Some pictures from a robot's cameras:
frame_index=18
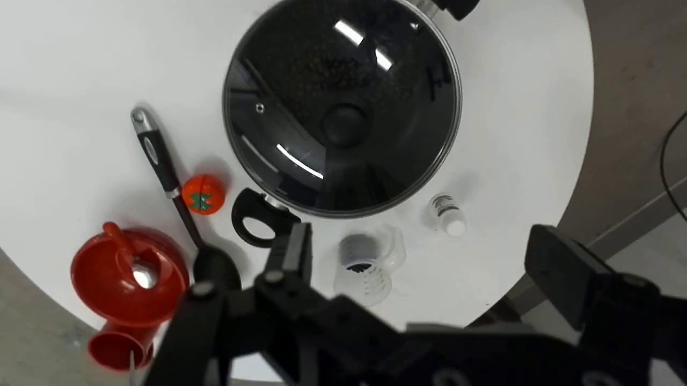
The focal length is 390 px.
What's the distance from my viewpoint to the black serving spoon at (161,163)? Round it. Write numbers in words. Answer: Fifty-three centimetres.
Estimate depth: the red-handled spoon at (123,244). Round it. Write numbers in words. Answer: Fifty-three centimetres.
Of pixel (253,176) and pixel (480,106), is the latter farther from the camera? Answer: Yes.
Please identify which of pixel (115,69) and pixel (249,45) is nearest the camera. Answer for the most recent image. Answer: Pixel (249,45).
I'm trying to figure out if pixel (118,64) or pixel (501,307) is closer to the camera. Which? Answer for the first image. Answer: Pixel (118,64).
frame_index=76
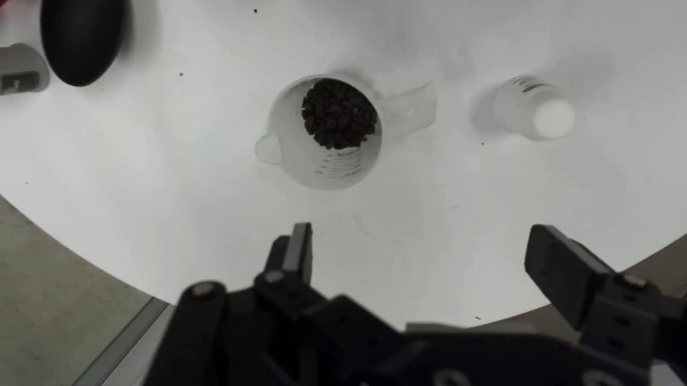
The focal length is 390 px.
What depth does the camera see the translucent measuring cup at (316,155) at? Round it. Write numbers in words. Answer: Thirty-four centimetres.
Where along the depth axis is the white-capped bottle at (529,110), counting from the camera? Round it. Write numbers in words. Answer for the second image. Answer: Twenty-seven centimetres.
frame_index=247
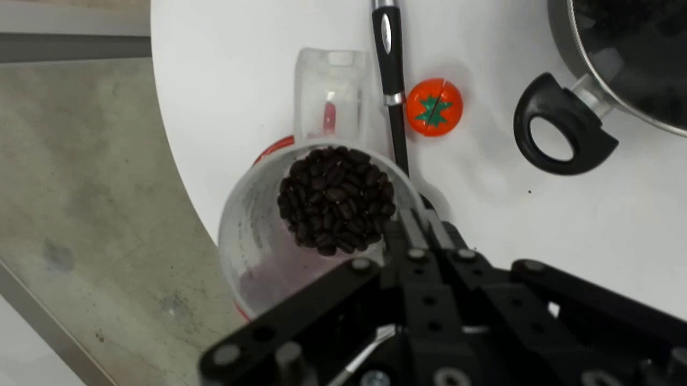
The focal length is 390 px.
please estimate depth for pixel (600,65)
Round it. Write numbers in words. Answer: Thirty-eight centimetres.
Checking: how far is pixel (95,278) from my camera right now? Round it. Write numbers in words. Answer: One hundred ninety-seven centimetres.
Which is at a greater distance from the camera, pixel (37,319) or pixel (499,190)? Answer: Pixel (37,319).
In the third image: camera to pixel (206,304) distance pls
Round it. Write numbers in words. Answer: One hundred seventy-nine centimetres.
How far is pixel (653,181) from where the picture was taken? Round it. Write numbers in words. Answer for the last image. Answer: Forty-one centimetres.
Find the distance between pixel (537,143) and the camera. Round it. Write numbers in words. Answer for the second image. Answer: Thirty-three centimetres.
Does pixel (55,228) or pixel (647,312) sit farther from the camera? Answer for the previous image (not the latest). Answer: Pixel (55,228).
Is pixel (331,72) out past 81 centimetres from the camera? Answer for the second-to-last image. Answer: No.
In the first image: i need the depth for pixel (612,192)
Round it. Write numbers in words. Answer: One hundred fifty centimetres.
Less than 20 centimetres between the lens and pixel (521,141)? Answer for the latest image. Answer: No.
